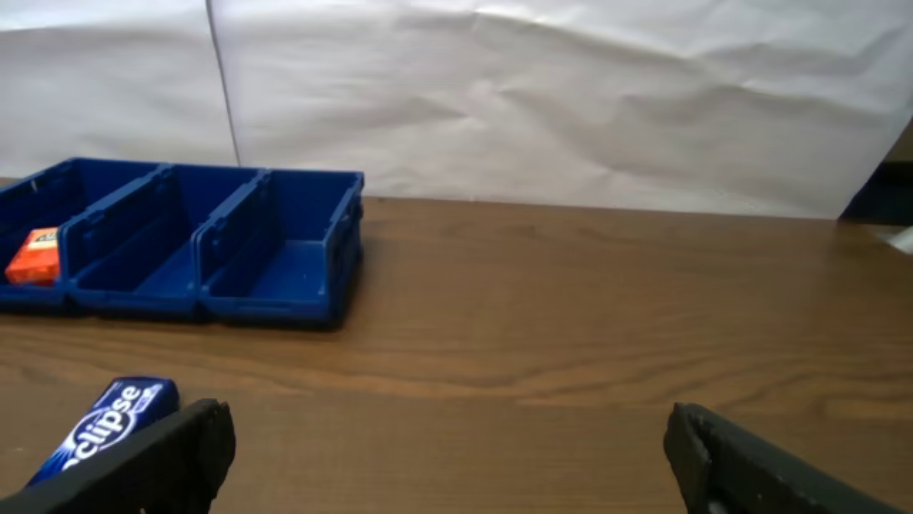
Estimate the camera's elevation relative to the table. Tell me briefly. The camera is at 24.8 centimeters.
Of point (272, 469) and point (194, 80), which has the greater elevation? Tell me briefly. It's point (194, 80).
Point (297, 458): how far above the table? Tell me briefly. It's 0.0 centimeters up.
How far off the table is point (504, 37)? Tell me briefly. It's 20.1 centimeters up.
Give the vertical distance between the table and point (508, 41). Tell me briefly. Its height is 19.8 centimeters.
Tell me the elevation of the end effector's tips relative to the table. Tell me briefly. The tips are 17.1 centimeters up.
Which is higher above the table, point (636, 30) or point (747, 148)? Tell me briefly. Point (636, 30) is higher.
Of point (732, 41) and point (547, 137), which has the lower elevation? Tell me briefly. It's point (547, 137).
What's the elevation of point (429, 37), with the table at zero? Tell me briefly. Its height is 19.7 centimeters.
